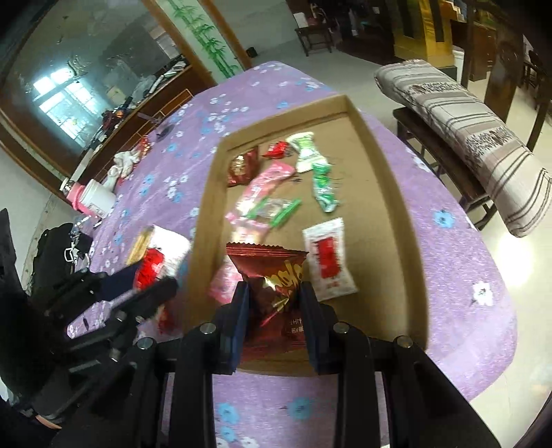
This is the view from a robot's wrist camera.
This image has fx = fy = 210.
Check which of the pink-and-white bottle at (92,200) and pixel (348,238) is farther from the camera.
pink-and-white bottle at (92,200)

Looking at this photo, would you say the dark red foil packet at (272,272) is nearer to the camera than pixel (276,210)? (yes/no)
Yes

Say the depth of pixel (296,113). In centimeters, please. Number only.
26.1

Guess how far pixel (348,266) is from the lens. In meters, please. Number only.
0.174

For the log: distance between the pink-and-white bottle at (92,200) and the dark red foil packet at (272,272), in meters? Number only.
0.621

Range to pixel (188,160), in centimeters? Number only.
39.6

